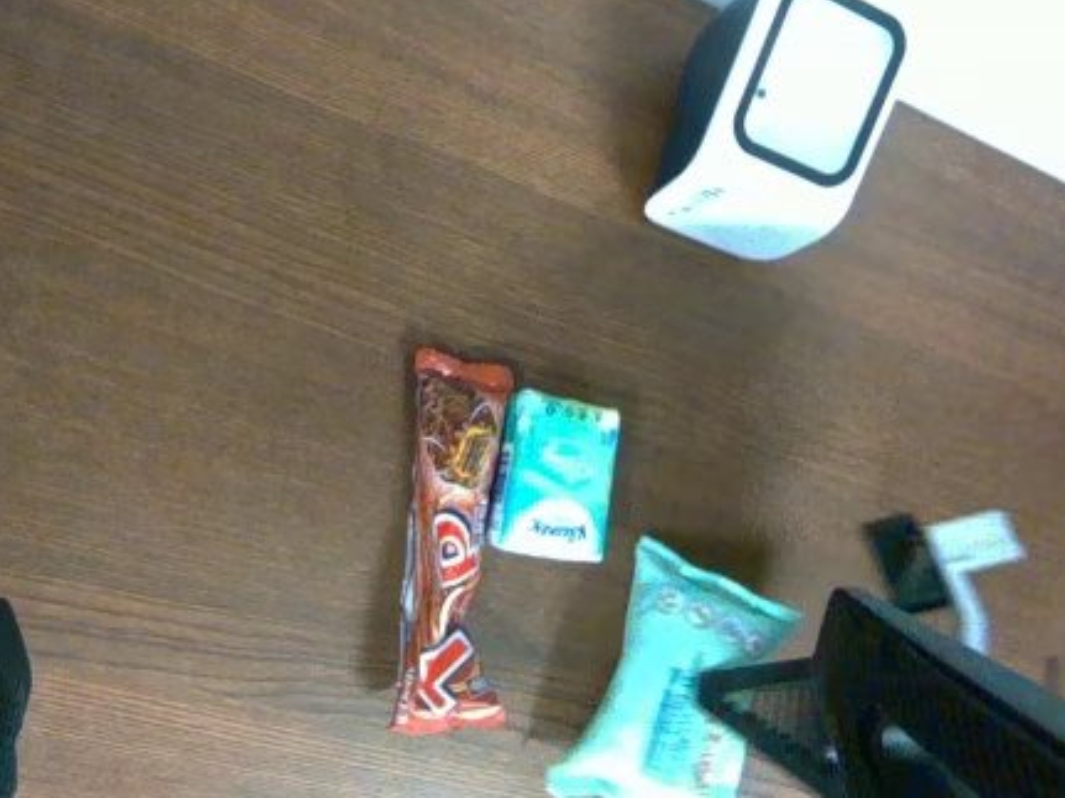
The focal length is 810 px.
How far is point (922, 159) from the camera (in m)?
0.510
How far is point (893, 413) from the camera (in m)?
0.482
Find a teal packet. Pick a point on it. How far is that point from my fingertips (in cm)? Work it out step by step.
Where the fingertips would meet: pixel (420, 640), depth: about 9.5 cm
Teal packet: pixel (559, 448), depth: about 37.8 cm
Forward = object depth - fingertip depth = 37.8 - 9.5 = 28.3 cm
Right of the fingertips: about 6.3 cm
Down from the fingertips: about 1.0 cm
Straight-line distance = sqrt(forward^2 + right^2 + down^2) = sqrt(28.3^2 + 6.3^2 + 1.0^2) = 29.0 cm
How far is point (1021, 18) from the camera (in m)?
0.419
